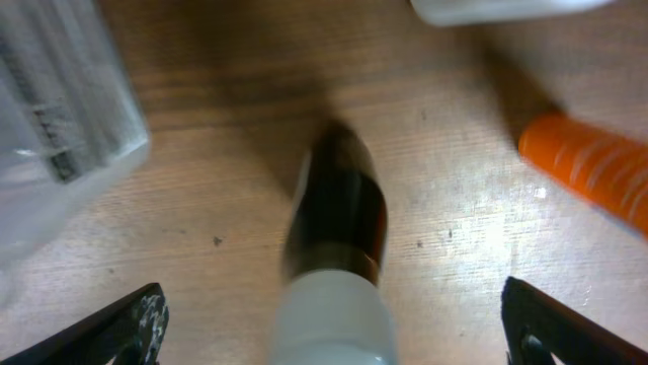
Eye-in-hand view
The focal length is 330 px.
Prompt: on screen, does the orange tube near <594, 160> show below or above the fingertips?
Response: above

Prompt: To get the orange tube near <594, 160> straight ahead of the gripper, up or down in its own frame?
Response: up

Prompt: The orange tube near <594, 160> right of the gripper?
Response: yes

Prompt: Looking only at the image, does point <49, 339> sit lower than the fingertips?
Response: yes

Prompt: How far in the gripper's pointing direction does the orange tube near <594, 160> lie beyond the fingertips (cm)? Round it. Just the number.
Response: 4

